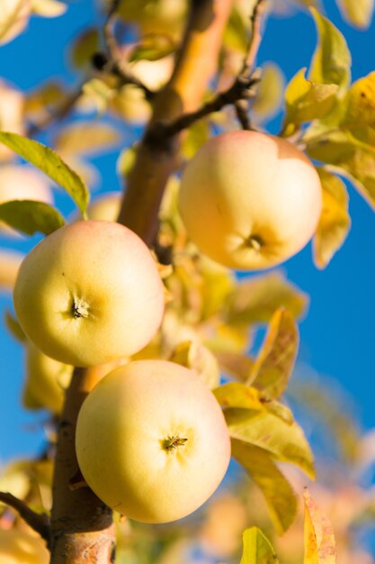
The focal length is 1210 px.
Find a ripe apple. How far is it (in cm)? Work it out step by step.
Pixel: (153, 441)
Edges: (131, 362), (173, 519)
Span in the image = √((173 − 131)² + (519 − 362)²) = 163 px
Physical span ≈ 6.9 cm
Depth = focal length × physical span / span in the image = 1210 × 6.9 / 163 = 51.2 cm
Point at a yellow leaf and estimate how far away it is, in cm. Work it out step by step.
Pixel: (331, 219)
Edges: (325, 266), (335, 176)
Span in the image = √((335 − 325)² + (266 − 176)²) = 91 px
Physical span ≈ 4.9 cm
Depth = focal length × physical span / span in the image = 1210 × 4.9 / 91 = 65.2 cm
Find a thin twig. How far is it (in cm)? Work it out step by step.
Pixel: (203, 111)
Edges: (145, 141), (259, 79)
Span in the image = √((259 − 145)² + (141 − 79)²) = 130 px
Physical span ≈ 6.8 cm
Depth = focal length × physical span / span in the image = 1210 × 6.8 / 130 = 63.3 cm
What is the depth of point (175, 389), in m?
0.522
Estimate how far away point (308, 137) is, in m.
0.627
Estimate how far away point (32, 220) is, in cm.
57.7
